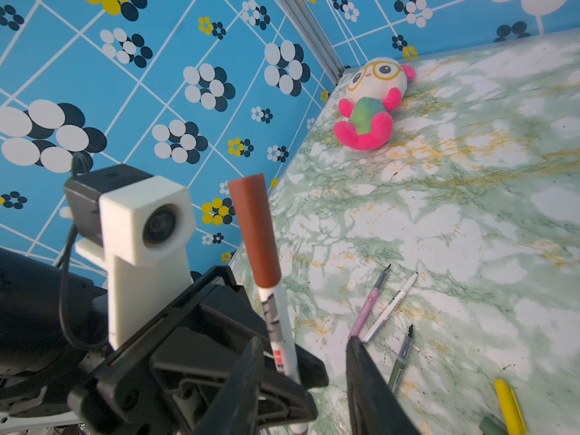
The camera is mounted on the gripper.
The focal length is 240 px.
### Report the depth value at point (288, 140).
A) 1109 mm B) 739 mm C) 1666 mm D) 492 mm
B

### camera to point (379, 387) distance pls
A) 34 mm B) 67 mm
B

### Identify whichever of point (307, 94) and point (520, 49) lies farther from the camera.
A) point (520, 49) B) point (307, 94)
B

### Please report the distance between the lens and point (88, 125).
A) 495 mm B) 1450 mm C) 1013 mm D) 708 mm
A

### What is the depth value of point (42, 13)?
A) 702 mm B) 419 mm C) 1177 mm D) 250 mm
B

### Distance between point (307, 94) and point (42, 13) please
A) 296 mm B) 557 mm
B

